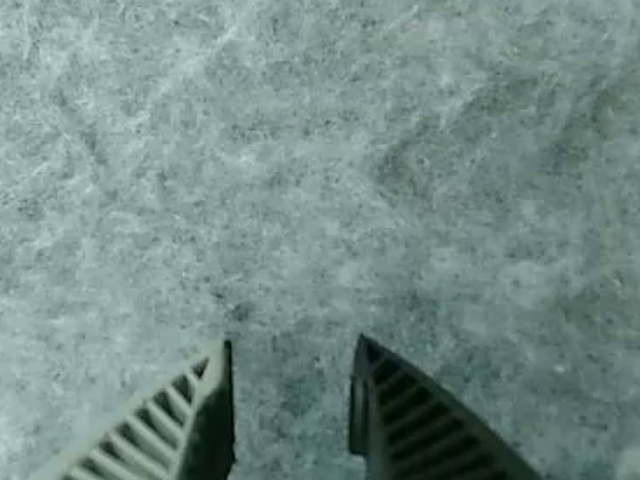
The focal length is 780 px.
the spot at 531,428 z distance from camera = 14 cm
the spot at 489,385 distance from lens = 14 cm
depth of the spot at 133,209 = 15 cm
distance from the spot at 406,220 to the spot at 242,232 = 3 cm
